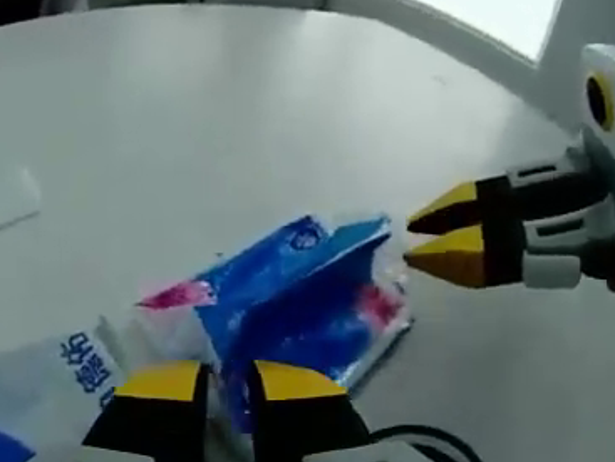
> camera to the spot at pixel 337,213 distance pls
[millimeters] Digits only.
277
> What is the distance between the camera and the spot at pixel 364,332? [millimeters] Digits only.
188
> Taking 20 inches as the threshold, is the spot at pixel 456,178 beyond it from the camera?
No.
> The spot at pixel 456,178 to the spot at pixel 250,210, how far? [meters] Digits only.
0.251
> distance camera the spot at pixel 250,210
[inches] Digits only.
10.0
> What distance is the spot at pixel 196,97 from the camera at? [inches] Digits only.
14.0
